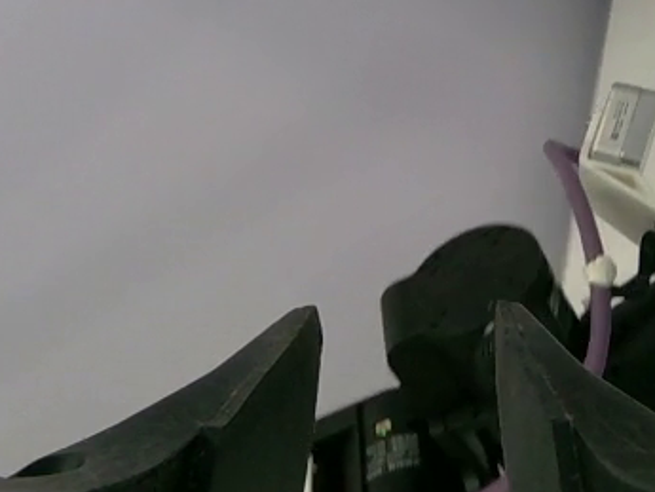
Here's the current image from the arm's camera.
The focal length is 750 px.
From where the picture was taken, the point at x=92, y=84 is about 74.1 cm away.
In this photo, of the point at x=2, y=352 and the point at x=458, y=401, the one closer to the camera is the point at x=458, y=401.
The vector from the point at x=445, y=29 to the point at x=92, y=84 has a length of 35.9 cm.
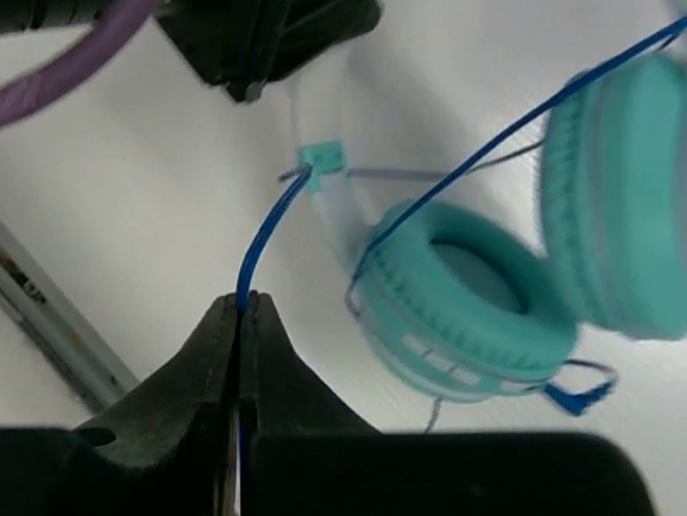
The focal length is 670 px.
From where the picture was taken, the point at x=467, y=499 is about 3.3 cm away.
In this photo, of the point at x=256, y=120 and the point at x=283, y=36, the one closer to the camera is the point at x=283, y=36.
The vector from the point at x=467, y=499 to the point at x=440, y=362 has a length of 23.1 cm.
